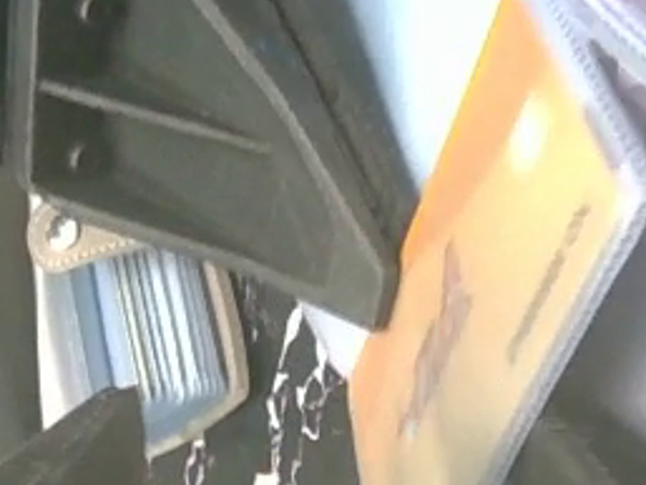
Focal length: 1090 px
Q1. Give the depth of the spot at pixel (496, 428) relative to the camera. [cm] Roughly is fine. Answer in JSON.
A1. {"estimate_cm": 14}

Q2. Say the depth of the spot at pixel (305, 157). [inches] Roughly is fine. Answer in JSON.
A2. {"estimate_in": 7}

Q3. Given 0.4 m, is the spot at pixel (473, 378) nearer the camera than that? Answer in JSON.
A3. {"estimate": true}

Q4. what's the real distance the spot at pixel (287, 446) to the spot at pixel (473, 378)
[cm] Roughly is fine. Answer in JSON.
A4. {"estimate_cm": 13}

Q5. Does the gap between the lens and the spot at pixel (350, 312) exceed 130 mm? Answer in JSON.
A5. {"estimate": true}

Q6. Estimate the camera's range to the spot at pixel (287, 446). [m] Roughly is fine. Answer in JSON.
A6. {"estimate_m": 0.27}

